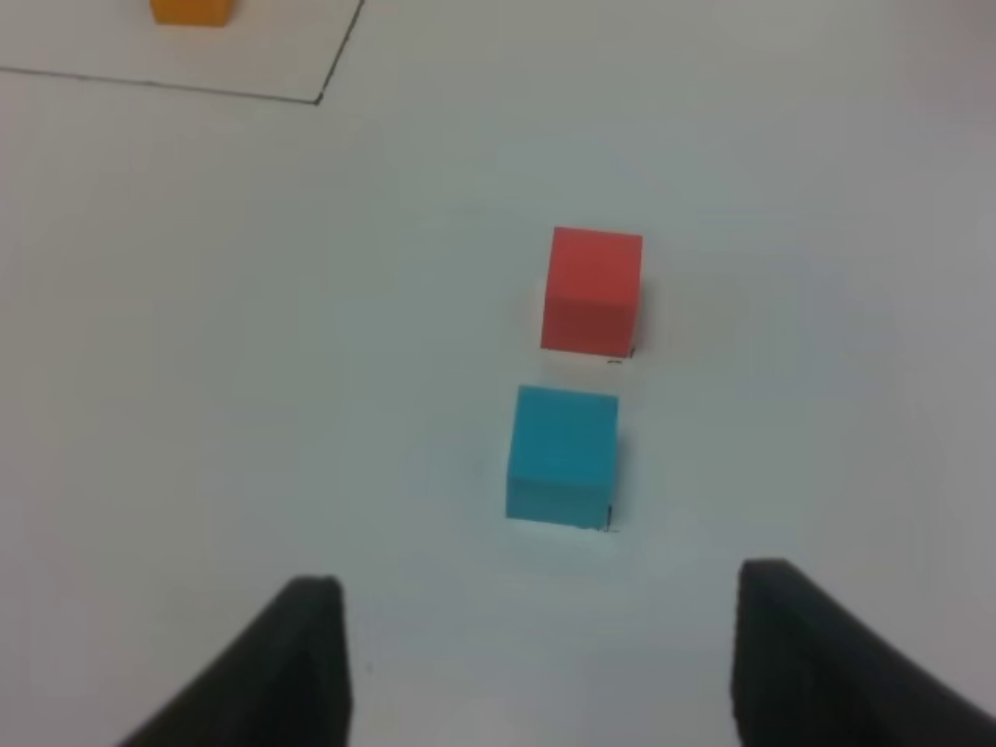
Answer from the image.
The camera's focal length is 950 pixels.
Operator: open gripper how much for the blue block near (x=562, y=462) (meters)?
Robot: 0.040 m
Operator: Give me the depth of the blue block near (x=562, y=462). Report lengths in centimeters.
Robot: 36.7 cm
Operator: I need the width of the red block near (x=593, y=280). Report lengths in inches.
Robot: 1.6 in
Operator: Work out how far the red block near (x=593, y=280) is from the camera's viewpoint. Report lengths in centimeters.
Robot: 41.3 cm
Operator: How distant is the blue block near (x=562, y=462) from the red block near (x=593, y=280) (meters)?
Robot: 0.090 m
